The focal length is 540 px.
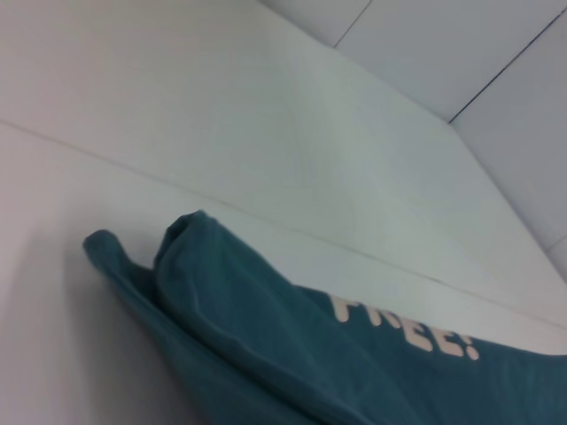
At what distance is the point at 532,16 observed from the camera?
1.088 m

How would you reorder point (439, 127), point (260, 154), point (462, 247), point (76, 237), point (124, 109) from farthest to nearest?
point (439, 127), point (462, 247), point (260, 154), point (124, 109), point (76, 237)

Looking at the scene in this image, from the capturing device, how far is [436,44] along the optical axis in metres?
1.083

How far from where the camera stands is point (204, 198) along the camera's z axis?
1.388ft

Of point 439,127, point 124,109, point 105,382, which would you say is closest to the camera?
point 105,382

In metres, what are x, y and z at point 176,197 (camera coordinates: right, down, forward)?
(-0.075, -0.014, 0.402)

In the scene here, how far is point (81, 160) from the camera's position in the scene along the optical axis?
36.6 cm

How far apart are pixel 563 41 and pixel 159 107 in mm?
940

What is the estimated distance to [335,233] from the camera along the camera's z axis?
1.714 ft

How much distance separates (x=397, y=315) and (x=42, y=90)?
1.085ft

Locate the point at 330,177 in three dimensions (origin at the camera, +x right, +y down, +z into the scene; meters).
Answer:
(0.060, -0.044, 0.608)

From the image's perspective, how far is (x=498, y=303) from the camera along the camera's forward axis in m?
0.675

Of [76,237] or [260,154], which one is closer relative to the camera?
[76,237]

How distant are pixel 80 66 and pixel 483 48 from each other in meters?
0.918

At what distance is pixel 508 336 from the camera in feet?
2.032

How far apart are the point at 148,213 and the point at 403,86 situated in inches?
34.80

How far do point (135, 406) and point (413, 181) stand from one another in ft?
1.972

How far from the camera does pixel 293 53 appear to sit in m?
0.841

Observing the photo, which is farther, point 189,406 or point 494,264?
point 494,264

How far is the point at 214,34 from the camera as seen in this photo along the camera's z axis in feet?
2.226

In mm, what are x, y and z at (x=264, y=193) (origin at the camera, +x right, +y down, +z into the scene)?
(-12, -21, 488)

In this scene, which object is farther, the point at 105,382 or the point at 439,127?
the point at 439,127

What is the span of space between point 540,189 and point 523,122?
6.09 inches
